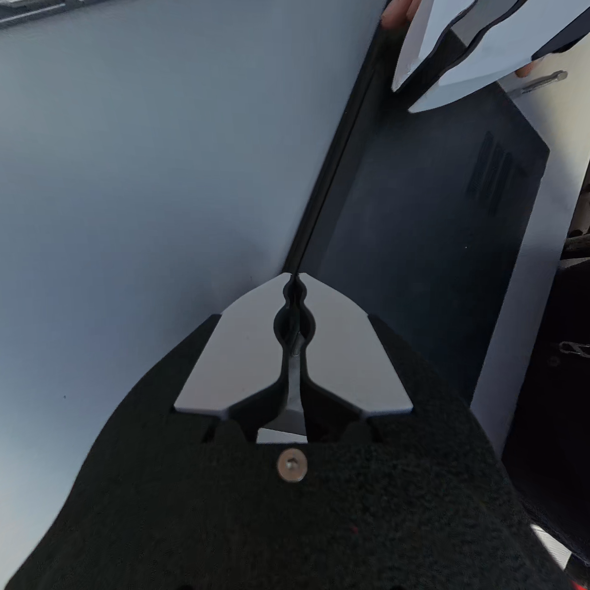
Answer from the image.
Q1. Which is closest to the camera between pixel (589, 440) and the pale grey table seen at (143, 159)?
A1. pale grey table seen at (143, 159)

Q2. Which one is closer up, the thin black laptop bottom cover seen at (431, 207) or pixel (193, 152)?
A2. pixel (193, 152)

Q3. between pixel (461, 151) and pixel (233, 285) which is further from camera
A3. pixel (461, 151)

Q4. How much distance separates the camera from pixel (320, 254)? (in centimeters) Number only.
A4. 15.7

